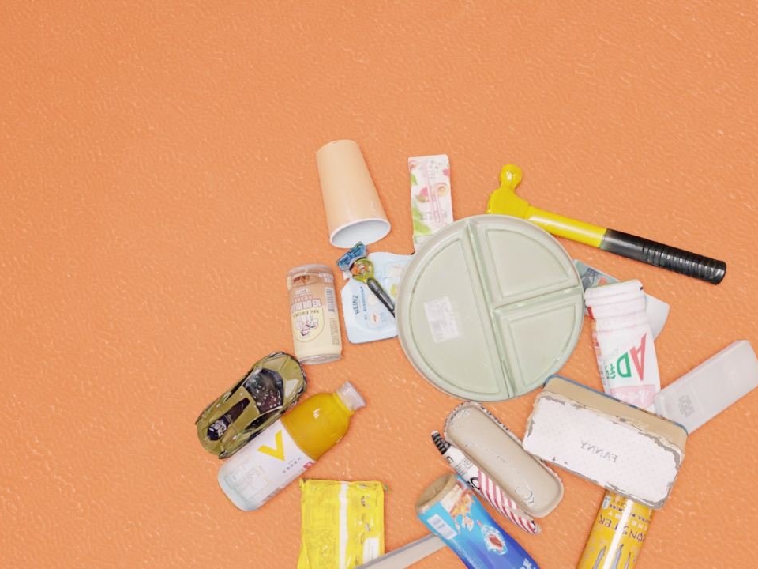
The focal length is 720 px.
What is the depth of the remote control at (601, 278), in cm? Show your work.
Edge pixels: (573, 260), (665, 324)
Physical span across the line of sight ~ 13.8 cm
Apparent span = sqrt((665 - 573)**2 + (324 - 260)**2) = 112 px
Depth = focal length * physical span / apparent span = 720 * 13.8 / 112 = 88.7 cm
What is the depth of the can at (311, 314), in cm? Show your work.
Edge pixels: (308, 264), (319, 364)
Physical span across the line of sight ~ 12.4 cm
Apparent span = sqrt((319 - 308)**2 + (364 - 264)**2) = 101 px
Depth = focal length * physical span / apparent span = 720 * 12.4 / 101 = 88.4 cm
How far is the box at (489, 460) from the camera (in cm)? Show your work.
Edge pixels: (446, 418), (549, 513)
Physical span across the line of sight ~ 16.2 cm
Apparent span = sqrt((549 - 446)**2 + (513 - 418)**2) = 140 px
Depth = focal length * physical span / apparent span = 720 * 16.2 / 140 = 83.3 cm
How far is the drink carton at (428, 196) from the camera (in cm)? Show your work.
Edge pixels: (412, 157), (418, 249)
Physical span across the line of sight ~ 11.6 cm
Apparent span = sqrt((418 - 412)**2 + (249 - 157)**2) = 92 px
Depth = focal length * physical span / apparent span = 720 * 11.6 / 92 = 90.8 cm
